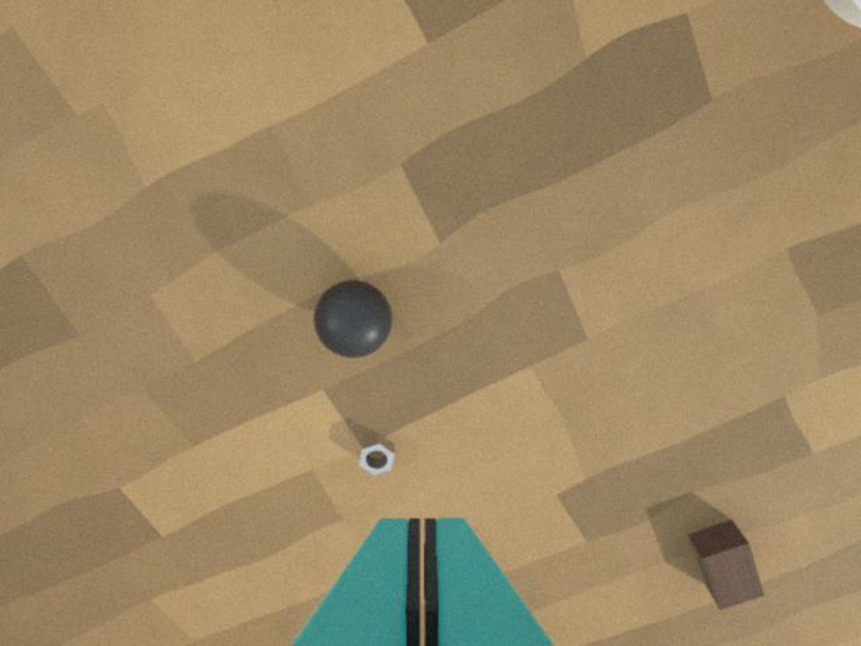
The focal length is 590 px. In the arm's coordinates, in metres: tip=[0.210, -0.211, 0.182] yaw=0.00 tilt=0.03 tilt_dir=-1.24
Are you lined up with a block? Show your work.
Block: pixel (727, 564)
Where the gripper would land: (418, 248)
Error right in the picture: about 0.193 m
Error up in the picture: about -0.197 m
Picture right, in the arm's axes = (cos(yaw), sin(yaw)) = (cos(0.00), sin(0.00)) = (1.000, 0.000)
Picture up, in the arm's axes = (-sin(yaw), cos(yaw)) = (0.000, 1.000)
Move = error right * picture right + error up * picture up = 0.193 * (1.000, 0.000) + (-0.197) * (0.000, 1.000) = (0.193, -0.197) m
New position = tip + move = (0.210, -0.211) + (0.193, -0.197) = (0.403, -0.408) m
Length of the move = sqrt(0.193^2 + (-0.197)^2) = 0.276 m
Lined up (within 0.02 m)? 0.276 >= 0.02, so no
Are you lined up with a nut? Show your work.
Nut: pixel (373, 462)
Where the gripper would land: (418, 248)
Error right in the picture: about -0.027 m
Error up in the picture: about -0.131 m
Picture right, in the arm's axes = (cos(yaw), sin(yaw)) = (cos(0.00), sin(0.00)) = (1.000, 0.000)
Picture up, in the arm's axes = (-sin(yaw), cos(yaw)) = (0.000, 1.000)
Move = error right * picture right + error up * picture up = -0.027 * (1.000, 0.000) + (-0.131) * (0.000, 1.000) = (-0.027, -0.131) m
New position = tip + move = (0.210, -0.211) + (-0.027, -0.131) = (0.183, -0.342) m
Length of the move = sqrt((-0.027)^2 + (-0.131)^2) = 0.134 m
Lined up (within 0.02 m)? 0.134 >= 0.02, so no
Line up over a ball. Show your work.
Ball: pixel (353, 319)
Where the gripper would land: (418, 248)
Error right in the picture: about -0.031 m
Error up in the picture: about -0.025 m
Picture right, in the arm's axes = (cos(yaw), sin(yaw)) = (cos(0.00), sin(0.00)) = (1.000, 0.000)
Picture up, in the arm's axes = (-sin(yaw), cos(yaw)) = (0.000, 1.000)
Move = error right * picture right + error up * picture up = -0.031 * (1.000, 0.000) + (-0.025) * (0.000, 1.000) = (-0.031, -0.025) m
New position = tip + move = (0.210, -0.211) + (-0.031, -0.025) = (0.179, -0.236) m
Length of the move = sqrt((-0.031)^2 + (-0.025)^2) = 0.040 m
Lined up to begin with (within 0.02 m)? 0.040 >= 0.02, so no
